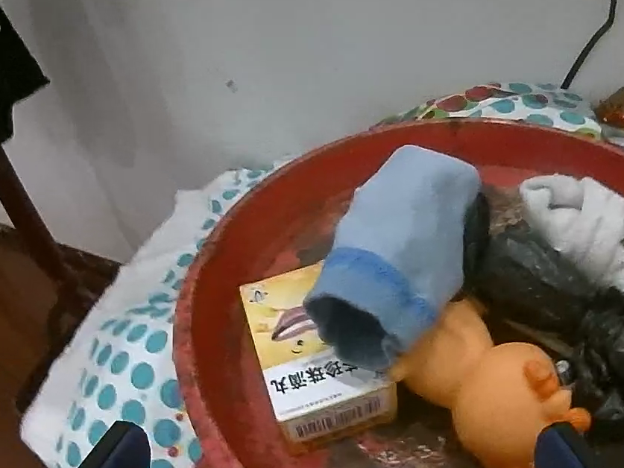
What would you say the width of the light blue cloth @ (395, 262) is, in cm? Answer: 5 cm
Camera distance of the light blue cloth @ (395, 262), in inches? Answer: 6 in
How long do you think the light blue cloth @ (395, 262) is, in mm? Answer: 99 mm
